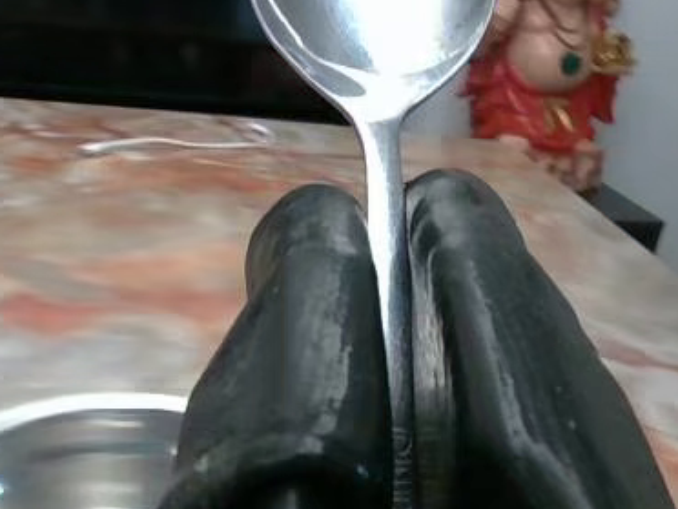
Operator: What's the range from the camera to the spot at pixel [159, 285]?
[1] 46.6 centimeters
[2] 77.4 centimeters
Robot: [1]
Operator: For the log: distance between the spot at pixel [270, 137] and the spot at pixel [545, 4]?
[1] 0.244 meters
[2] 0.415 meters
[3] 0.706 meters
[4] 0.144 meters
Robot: [3]
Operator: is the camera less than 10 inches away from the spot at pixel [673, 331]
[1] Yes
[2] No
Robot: [2]
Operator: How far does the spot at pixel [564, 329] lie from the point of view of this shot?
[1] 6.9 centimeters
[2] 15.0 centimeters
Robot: [1]
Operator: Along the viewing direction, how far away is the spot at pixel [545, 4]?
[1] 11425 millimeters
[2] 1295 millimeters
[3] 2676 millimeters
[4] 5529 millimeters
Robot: [2]
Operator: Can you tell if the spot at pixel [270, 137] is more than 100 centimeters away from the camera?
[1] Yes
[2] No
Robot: [2]
